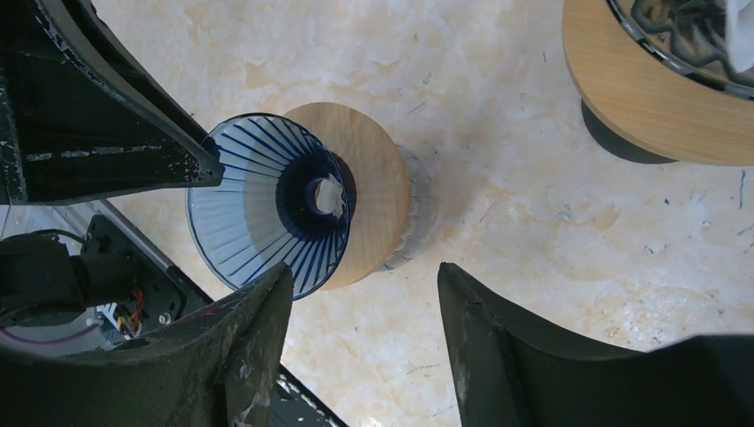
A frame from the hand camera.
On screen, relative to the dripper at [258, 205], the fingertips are lower.
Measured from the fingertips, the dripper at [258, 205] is 112 mm away.
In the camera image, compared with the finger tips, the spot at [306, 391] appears lower.
